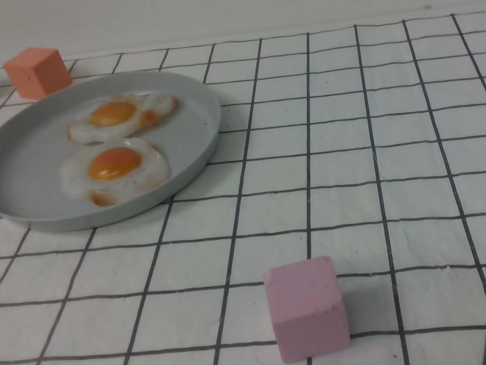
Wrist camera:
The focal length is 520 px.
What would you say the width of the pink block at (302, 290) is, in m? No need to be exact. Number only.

0.03

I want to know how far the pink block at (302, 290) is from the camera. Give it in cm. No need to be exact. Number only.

25

